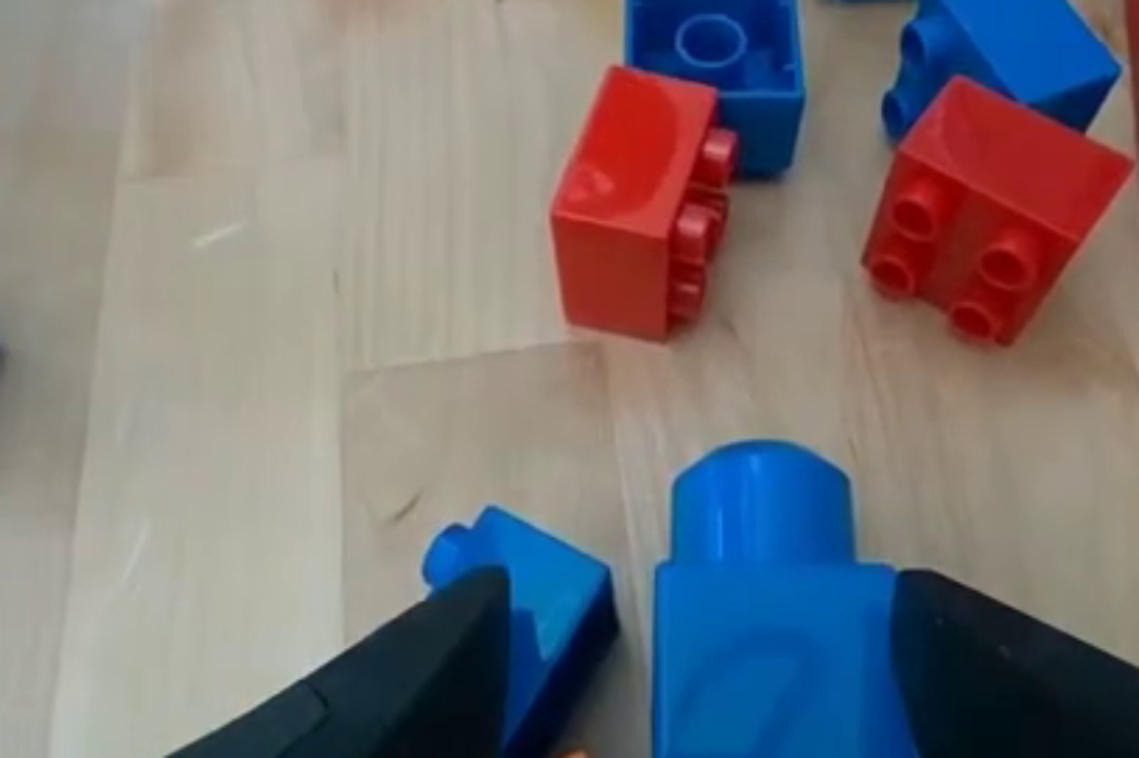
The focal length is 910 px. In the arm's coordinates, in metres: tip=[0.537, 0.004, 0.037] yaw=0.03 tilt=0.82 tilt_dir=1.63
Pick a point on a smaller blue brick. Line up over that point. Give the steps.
Smaller blue brick: pixel (533, 611)
Going straight down, the gripper lands at: (706, 632)
Offset right in the image: about -0.022 m
Offset up in the image: about 0.003 m
Image right, in the arm's axes = (cos(yaw), sin(yaw)) = (cos(0.03), sin(0.03)) = (1.000, 0.030)
Image up, in the arm's axes = (-sin(yaw), cos(yaw)) = (-0.030, 1.000)
Move = offset right * image right + offset up * image up = -0.022 * (1.000, 0.030) + 0.003 * (-0.030, 1.000) = (-0.022, 0.002) m
Target = tip + move = (0.537, 0.004) + (-0.022, 0.002) = (0.515, 0.006) m
Distance to move = sqrt((-0.022)^2 + 0.002^2) = 0.022 m
Lined up before moving (within 0.02 m)? 0.022 >= 0.02, so no
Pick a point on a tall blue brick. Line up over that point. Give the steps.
Tall blue brick: pixel (779, 664)
Going straight down, the gripper lands at: (706, 632)
Offset right in the image: about 0.008 m
Offset up in the image: about -0.004 m
Image right, in the arm's axes = (cos(yaw), sin(yaw)) = (cos(0.03), sin(0.03)) = (1.000, 0.030)
Image up, in the arm's axes = (-sin(yaw), cos(yaw)) = (-0.030, 1.000)
Move = offset right * image right + offset up * image up = 0.008 * (1.000, 0.030) + (-0.004) * (-0.030, 1.000) = (0.008, -0.004) m
Target = tip + move = (0.537, 0.004) + (0.008, -0.004) = (0.545, 0.000) m
Distance to move = sqrt(0.008^2 + (-0.004)^2) = 0.009 m
Lined up before moving (within 0.02 m)? 0.009 < 0.02, so yes
